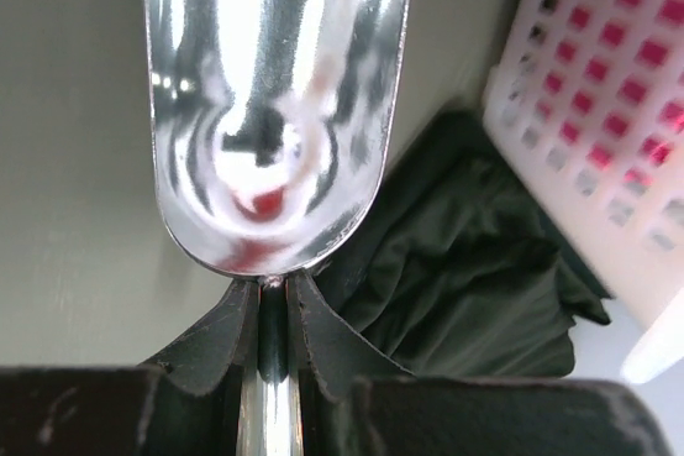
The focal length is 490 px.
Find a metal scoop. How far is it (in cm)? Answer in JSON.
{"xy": [277, 6], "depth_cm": 10.5}
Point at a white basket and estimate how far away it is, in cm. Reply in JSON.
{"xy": [587, 90], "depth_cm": 14.4}
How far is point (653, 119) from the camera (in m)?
0.125
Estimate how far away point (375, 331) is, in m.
0.212
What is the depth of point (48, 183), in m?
0.129
